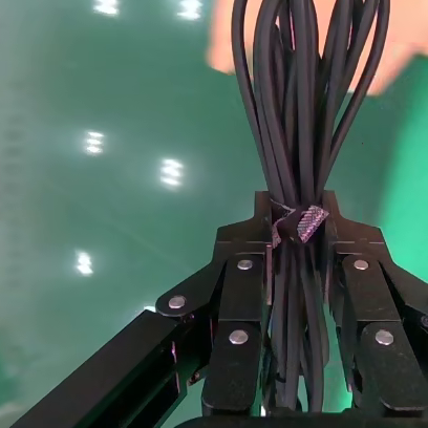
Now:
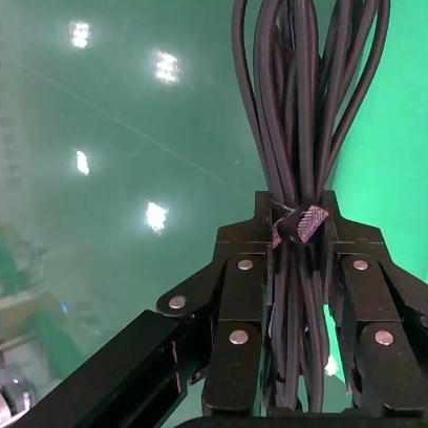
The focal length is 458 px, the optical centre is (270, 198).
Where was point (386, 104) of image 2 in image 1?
hidden
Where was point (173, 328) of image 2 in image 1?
on the gripper
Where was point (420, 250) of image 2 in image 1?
hidden
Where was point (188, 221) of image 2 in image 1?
hidden
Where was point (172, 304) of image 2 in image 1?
on the gripper
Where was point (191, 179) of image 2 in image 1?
hidden
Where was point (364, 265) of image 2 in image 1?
on the gripper
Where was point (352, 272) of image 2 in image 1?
on the gripper
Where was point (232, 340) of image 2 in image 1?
on the gripper
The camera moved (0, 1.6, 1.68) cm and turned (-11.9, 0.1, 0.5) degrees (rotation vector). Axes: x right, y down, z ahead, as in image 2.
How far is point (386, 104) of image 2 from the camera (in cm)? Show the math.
Same point in image 1: hidden, so can't triangulate
Estimated depth ≈ 39.9 cm
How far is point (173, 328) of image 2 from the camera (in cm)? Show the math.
Same point in image 1: it moves with the camera, so can't triangulate
Estimated depth ≈ 9.9 cm
